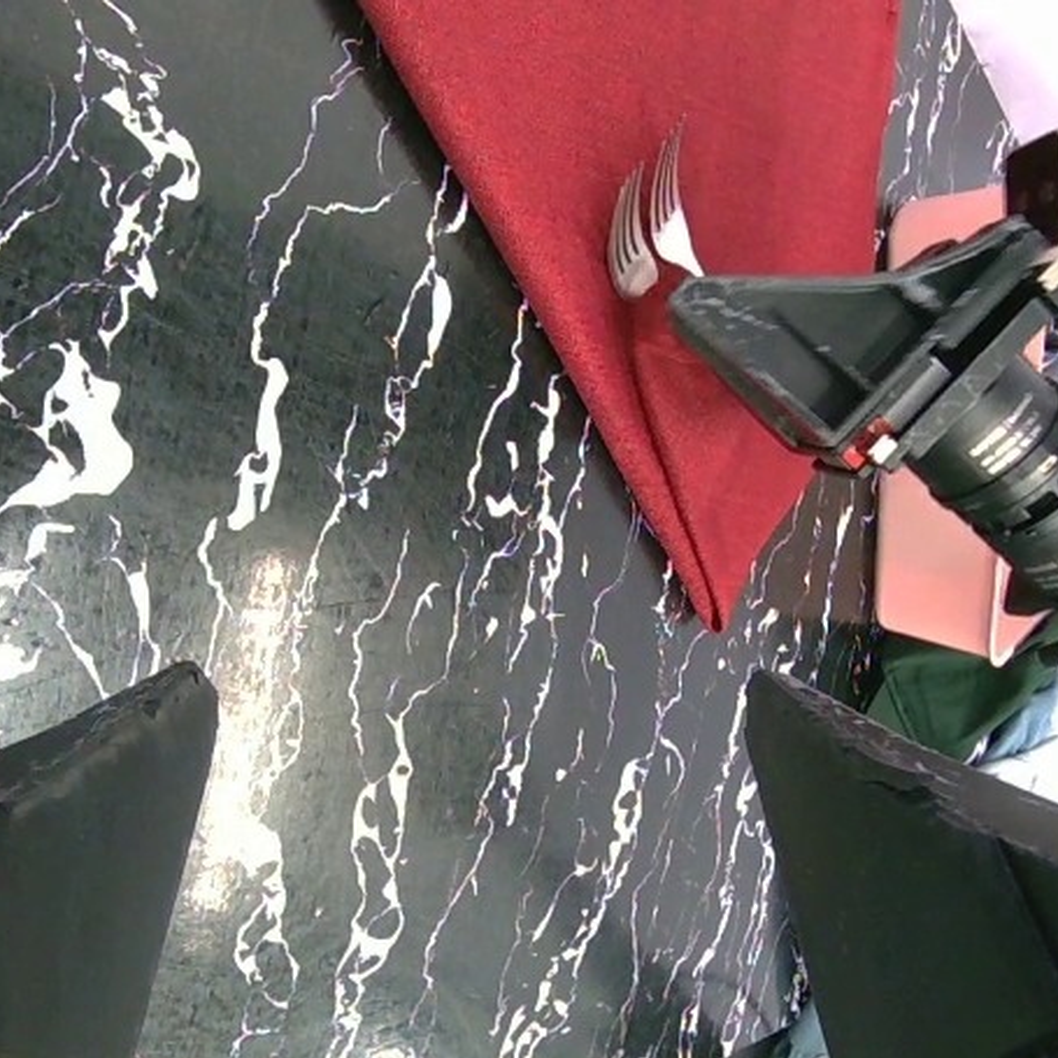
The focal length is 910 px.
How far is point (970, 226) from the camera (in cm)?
52.4
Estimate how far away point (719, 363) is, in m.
0.34
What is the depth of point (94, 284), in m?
0.23
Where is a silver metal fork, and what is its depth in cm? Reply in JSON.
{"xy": [628, 261], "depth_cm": 37.9}
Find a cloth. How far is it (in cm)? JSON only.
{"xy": [542, 98], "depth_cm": 32.6}
